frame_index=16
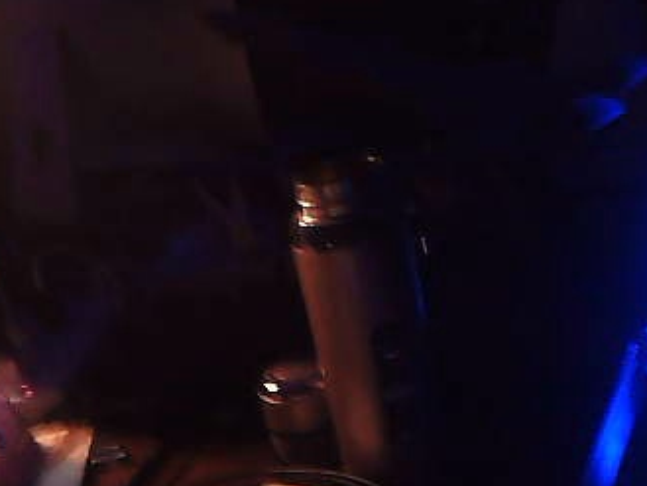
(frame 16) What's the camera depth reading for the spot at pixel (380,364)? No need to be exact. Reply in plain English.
Measured from the camera, the spot at pixel (380,364) is 55 cm away.
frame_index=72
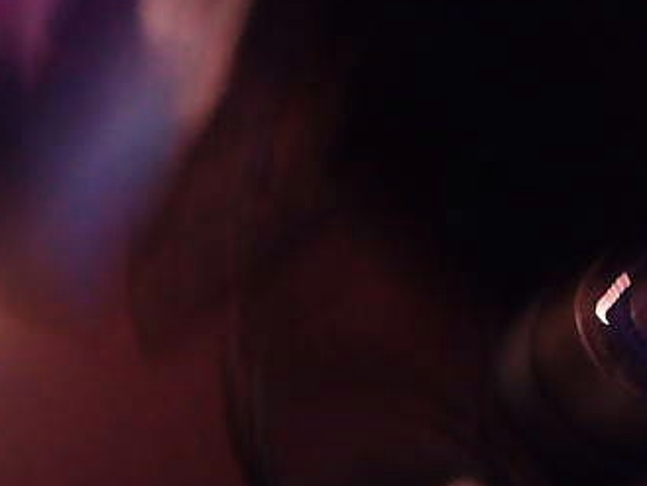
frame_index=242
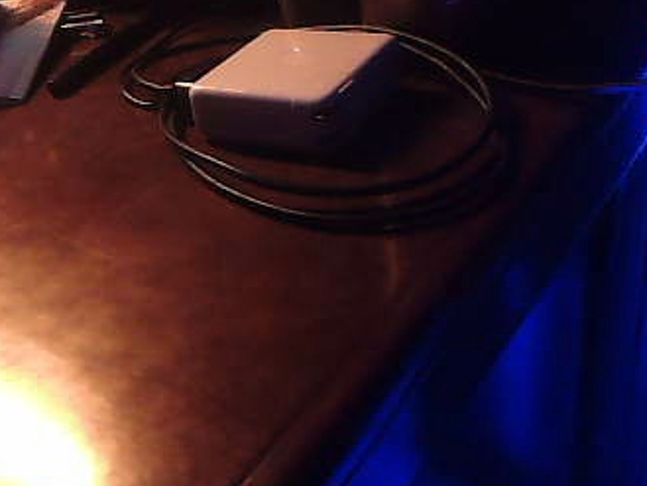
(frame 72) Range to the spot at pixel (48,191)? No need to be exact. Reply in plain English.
The distance between the lens and the spot at pixel (48,191) is 30 cm.
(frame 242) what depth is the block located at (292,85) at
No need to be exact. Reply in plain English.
From the lens, the block located at (292,85) is about 42 cm away.
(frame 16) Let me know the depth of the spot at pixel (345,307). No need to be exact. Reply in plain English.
Along the camera's viewing axis, the spot at pixel (345,307) is 54 cm out.
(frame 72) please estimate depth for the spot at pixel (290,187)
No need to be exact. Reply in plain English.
The spot at pixel (290,187) is at a depth of 35 cm.
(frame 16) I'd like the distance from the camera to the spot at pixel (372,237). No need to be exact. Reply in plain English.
Relative to the camera, the spot at pixel (372,237) sits at a depth of 53 cm.
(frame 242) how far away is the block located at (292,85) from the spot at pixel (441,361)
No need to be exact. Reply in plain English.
As the crow flies, the spot at pixel (441,361) to the block located at (292,85) is 16 cm.
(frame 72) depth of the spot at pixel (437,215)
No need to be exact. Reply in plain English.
In camera coordinates, the spot at pixel (437,215) has a depth of 38 cm.
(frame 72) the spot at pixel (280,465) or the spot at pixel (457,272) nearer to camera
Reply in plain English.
The spot at pixel (280,465) and the spot at pixel (457,272) differ in depth, and the closer of them is the spot at pixel (280,465).
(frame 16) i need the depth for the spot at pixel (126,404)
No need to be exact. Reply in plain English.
The spot at pixel (126,404) sits 77 cm from the camera.
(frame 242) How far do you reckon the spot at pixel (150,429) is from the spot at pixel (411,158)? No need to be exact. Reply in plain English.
A string stretched from the spot at pixel (150,429) to the spot at pixel (411,158) would measure 19 cm.
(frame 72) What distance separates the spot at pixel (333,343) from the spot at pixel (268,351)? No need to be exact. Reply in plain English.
The distance of the spot at pixel (333,343) from the spot at pixel (268,351) is about 3 cm.
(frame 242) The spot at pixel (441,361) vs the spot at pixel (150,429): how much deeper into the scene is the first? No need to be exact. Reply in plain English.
Taking the spot at pixel (150,429) as the reference, the spot at pixel (441,361) is farther away by 4 cm.
